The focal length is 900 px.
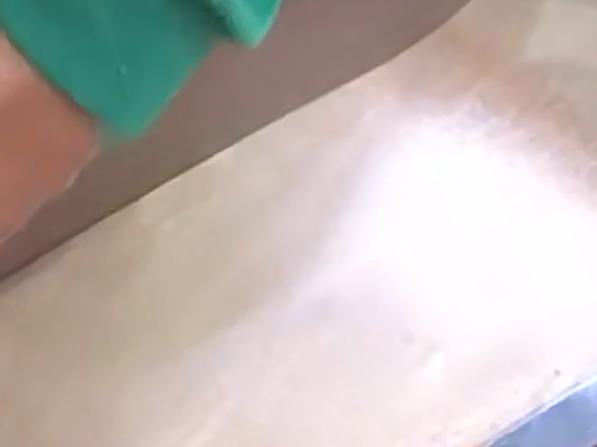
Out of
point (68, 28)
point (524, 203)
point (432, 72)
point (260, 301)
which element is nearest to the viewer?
point (68, 28)

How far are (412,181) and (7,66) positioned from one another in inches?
10.07

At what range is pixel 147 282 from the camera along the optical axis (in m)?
0.400

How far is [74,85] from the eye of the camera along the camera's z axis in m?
0.261

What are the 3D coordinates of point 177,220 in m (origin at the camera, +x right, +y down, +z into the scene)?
(-0.057, -0.001, 0.417)

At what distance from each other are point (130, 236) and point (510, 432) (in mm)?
184

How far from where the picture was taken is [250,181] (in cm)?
44.4

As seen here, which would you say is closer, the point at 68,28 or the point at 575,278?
the point at 68,28

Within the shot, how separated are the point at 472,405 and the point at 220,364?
10.6 centimetres

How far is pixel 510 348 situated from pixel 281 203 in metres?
0.125

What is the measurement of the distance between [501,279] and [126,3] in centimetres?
24.5

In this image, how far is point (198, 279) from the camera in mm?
405

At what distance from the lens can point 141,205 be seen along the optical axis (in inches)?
16.47

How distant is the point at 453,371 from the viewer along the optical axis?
0.391 m

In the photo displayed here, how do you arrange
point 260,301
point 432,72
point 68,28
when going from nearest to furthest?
1. point 68,28
2. point 260,301
3. point 432,72

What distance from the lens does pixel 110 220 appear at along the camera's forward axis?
1.347 feet

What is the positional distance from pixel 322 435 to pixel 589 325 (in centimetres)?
13.6

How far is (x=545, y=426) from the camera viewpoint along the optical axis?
374 mm

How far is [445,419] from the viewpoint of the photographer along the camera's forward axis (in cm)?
37.4

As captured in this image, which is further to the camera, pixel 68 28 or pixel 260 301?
pixel 260 301

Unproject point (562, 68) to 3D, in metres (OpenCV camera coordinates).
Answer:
(0.141, -0.083, 0.525)

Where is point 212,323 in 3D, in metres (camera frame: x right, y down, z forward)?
(-0.038, 0.044, 0.395)

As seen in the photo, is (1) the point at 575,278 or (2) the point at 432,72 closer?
(1) the point at 575,278
